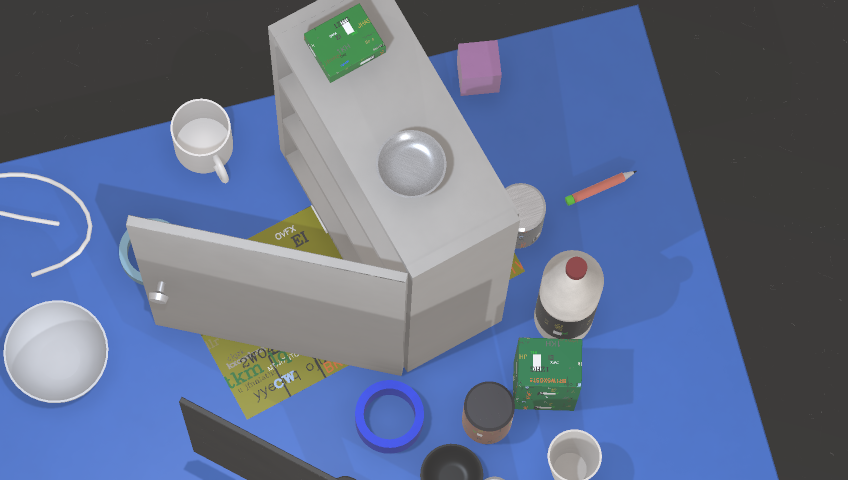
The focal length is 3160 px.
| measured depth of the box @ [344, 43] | 4.2m |
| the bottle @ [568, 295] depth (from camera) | 4.5m |
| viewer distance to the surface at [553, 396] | 4.6m |
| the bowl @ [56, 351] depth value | 4.7m |
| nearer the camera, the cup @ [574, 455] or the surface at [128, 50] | the cup @ [574, 455] |
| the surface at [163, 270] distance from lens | 4.3m |
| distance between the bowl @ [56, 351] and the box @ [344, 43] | 0.8m |
